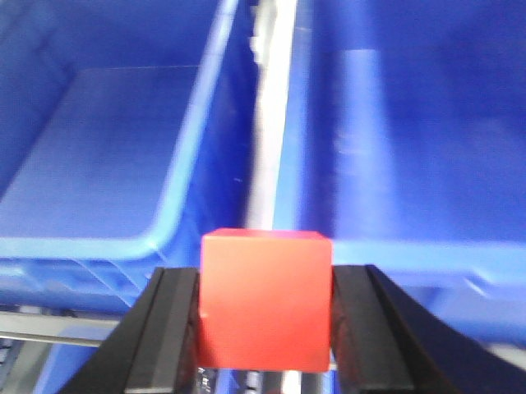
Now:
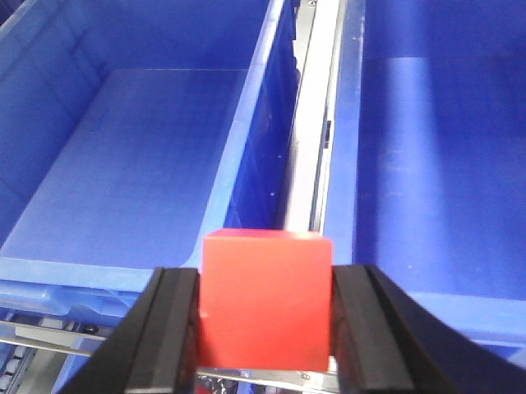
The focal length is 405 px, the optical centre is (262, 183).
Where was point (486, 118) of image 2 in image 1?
[432, 103]
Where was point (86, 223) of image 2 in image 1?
[58, 216]
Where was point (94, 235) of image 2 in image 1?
[66, 226]
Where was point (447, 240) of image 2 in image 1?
[396, 213]
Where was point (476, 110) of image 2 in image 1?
[423, 96]
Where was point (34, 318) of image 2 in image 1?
[13, 306]
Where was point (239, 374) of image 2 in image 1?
hidden
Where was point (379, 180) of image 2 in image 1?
[335, 162]
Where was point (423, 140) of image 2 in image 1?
[375, 125]
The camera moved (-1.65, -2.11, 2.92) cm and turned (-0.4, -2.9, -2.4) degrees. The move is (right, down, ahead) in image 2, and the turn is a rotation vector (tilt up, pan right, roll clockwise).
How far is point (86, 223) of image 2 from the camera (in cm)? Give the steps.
In image 1: (58, 216)
Lens distortion: small
Corrected for the turn = (58, 216) rotated by (0.4, 2.9, 2.4) degrees = (82, 204)
Parallax in y = 204 - 223 = -19 px
Pixels from centre = 204 - 183 = 21 px
Depth = (focal length × move down - pixels from centre × move ahead) / parallax = (405 × (-2.11) - 21 × 2.92) / (-19) = (-854.55 - 61.32) / (-19) = -915.87 / (-19) = 48.2 cm
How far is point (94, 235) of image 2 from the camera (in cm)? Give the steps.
In image 1: (66, 226)
Lens distortion: small
Corrected for the turn = (66, 226) rotated by (0.4, 2.9, 2.4) degrees = (89, 215)
Parallax in y = 215 - 235 = -20 px
Pixels from centre = 215 - 183 = 32 px
Depth = (focal length × move down - pixels from centre × move ahead) / parallax = (405 × (-2.11) - 32 × 2.92) / (-20) = (-854.55 - 93.44) / (-20) = -947.99 / (-20) = 47.4 cm
